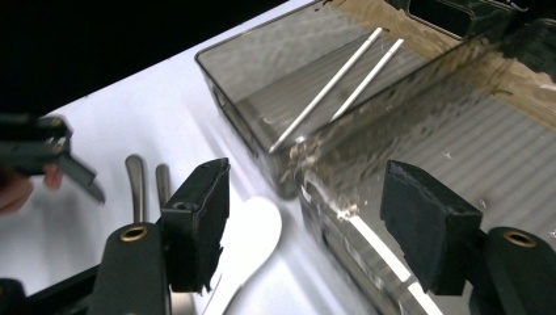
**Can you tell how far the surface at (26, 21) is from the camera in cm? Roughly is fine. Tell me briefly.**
The depth of the surface at (26, 21) is 52 cm.

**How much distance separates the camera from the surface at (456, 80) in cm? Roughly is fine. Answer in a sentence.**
Relative to the camera, the surface at (456, 80) sits at a depth of 25 cm.

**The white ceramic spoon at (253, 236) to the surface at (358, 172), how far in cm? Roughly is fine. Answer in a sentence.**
The surface at (358, 172) lies at a distance from the white ceramic spoon at (253, 236) of about 11 cm.

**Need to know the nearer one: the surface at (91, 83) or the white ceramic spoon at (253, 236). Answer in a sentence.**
Weighing the surface at (91, 83) against the white ceramic spoon at (253, 236) for camera distance, the nearer is the white ceramic spoon at (253, 236).

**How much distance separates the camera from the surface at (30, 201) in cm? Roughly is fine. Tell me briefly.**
The depth of the surface at (30, 201) is 31 cm.

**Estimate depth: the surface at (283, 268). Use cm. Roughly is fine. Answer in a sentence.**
The camera sees the surface at (283, 268) at a depth of 22 cm.

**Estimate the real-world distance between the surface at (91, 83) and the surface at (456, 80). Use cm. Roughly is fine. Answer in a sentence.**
A straight line from the surface at (91, 83) to the surface at (456, 80) would be 72 cm long.

